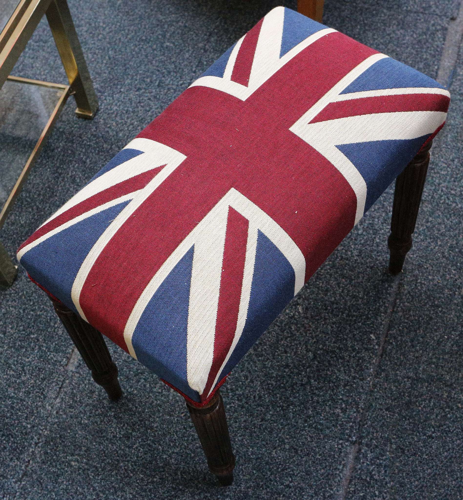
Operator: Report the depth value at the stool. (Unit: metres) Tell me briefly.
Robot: 1.27 metres.
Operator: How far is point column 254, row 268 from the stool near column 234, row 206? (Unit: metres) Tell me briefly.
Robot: About 0.08 metres apart.
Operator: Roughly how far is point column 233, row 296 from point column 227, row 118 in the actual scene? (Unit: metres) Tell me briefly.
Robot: About 0.26 metres.
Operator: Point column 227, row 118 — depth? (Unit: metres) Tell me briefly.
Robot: About 1.34 metres from the camera.
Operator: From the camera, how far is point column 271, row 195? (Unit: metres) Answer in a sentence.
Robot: It's about 1.28 metres away.
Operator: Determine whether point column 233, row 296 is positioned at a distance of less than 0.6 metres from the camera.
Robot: no
